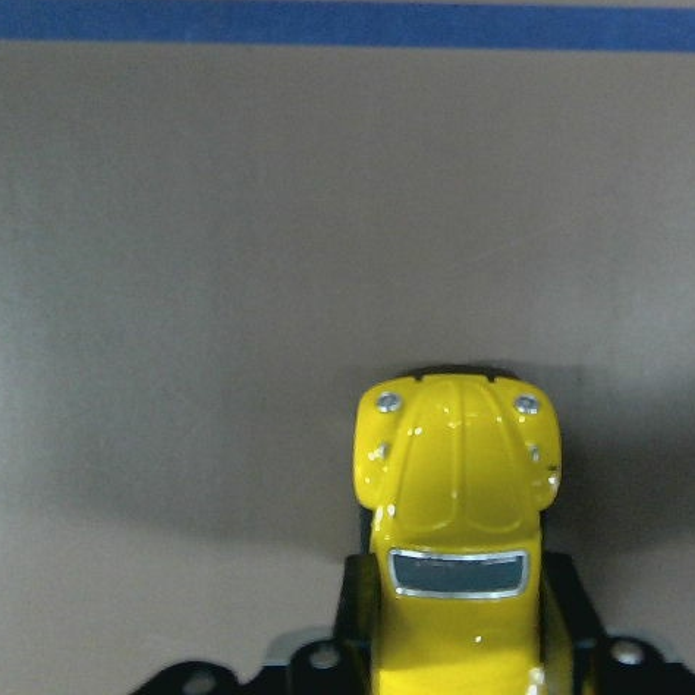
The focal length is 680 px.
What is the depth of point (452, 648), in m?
0.14
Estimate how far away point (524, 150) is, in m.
0.17
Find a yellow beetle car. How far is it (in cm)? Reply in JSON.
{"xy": [458, 449], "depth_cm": 14.9}
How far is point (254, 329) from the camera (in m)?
0.17
